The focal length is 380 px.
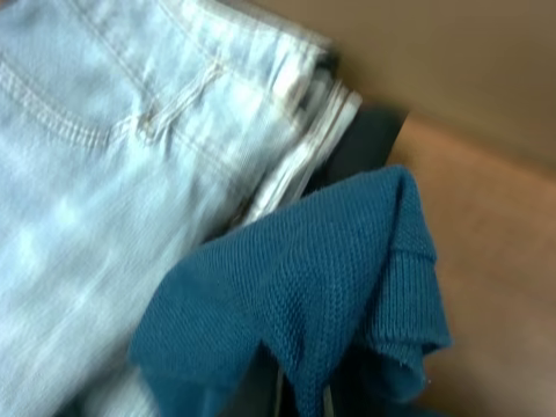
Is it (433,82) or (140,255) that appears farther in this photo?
(433,82)

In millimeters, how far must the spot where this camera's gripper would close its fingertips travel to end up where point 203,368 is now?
26

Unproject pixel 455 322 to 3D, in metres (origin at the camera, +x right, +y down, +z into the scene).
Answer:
(0.114, 0.073, 0.232)

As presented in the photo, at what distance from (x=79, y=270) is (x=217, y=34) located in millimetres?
139

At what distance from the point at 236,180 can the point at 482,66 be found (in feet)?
0.513

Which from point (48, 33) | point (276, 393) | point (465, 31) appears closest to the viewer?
point (276, 393)

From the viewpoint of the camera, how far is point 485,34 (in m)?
0.187

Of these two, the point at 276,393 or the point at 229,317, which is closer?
the point at 276,393

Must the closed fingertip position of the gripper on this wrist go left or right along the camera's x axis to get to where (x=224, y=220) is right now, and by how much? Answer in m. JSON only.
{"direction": "left", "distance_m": 0.030}

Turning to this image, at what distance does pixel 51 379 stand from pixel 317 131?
15.1 centimetres

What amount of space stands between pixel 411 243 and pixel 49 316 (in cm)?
13.9

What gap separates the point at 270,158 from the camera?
0.170 meters

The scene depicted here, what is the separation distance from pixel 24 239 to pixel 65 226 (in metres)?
0.027

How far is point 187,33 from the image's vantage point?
213 mm

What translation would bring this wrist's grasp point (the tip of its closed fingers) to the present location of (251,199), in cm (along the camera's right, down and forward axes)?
(-1.8, -3.8, 8.2)

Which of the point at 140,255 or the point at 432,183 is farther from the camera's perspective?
the point at 432,183

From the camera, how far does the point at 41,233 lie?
0.172 meters

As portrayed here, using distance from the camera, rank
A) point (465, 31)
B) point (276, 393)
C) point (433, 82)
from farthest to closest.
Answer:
point (433, 82) → point (465, 31) → point (276, 393)

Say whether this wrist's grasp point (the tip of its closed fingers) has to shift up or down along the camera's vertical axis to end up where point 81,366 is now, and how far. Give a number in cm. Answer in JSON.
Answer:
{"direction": "down", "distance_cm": 2.5}

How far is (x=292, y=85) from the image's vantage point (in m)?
0.181

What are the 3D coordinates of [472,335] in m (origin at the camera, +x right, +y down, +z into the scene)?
(0.124, 0.081, 0.229)

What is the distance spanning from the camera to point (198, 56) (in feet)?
0.660

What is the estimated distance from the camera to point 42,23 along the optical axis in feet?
0.704

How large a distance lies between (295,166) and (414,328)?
10.5cm

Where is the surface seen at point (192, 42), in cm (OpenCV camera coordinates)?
(-4.6, -9.1, 20.9)

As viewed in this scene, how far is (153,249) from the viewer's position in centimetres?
15.9

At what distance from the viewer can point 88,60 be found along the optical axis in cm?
21.2
